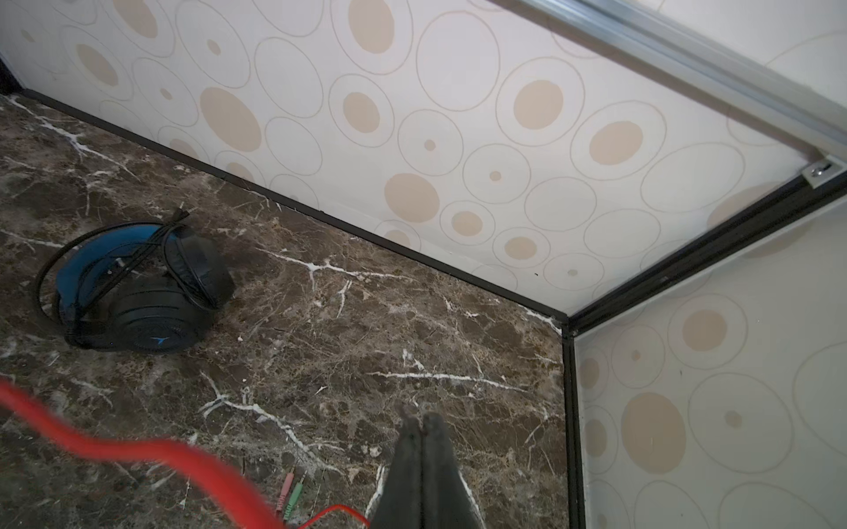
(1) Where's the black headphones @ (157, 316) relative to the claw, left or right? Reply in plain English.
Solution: From the hand's current position, the black headphones @ (157, 316) is to the left.
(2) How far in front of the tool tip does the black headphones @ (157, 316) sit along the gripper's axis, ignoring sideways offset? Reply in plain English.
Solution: Measured along the approach axis, the fingertips are short of the black headphones @ (157, 316) by 214 millimeters.
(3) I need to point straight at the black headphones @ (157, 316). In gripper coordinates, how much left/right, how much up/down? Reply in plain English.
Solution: The alignment correction needed for the black headphones @ (157, 316) in the tool frame is 297 millimeters to the left and 117 millimeters down.
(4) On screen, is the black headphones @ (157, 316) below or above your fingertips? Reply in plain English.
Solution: In the photo, the black headphones @ (157, 316) is above the fingertips.
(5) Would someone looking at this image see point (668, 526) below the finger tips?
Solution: Yes.
